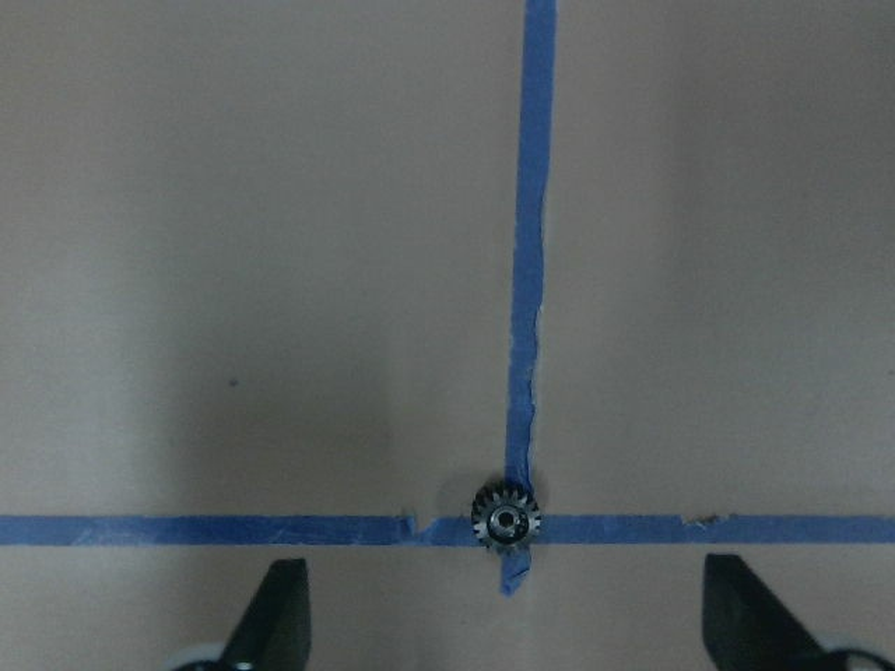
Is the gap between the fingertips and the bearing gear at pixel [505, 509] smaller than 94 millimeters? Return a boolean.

True

